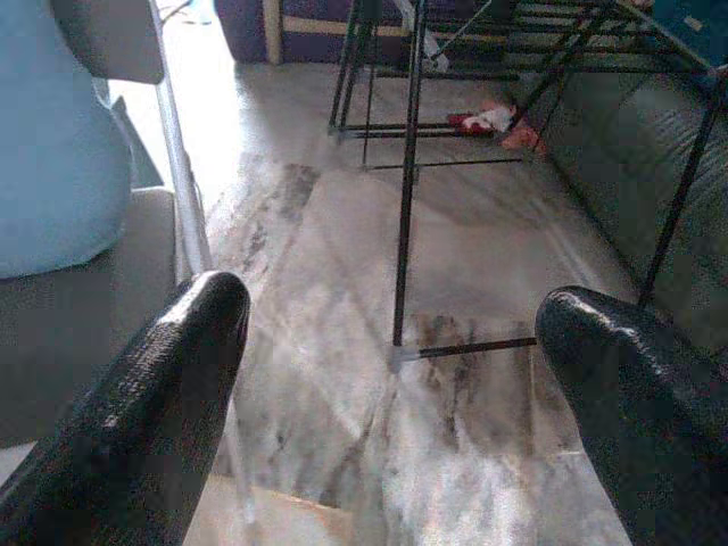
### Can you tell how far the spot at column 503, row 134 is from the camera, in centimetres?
about 148.9 centimetres

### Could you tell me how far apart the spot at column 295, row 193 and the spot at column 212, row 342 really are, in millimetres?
about 1201 millimetres

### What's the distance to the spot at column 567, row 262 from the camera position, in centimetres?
about 120.2 centimetres

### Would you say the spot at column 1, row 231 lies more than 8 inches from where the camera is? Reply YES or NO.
YES

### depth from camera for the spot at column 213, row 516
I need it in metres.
about 0.735 metres

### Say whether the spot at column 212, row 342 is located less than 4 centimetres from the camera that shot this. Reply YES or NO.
NO

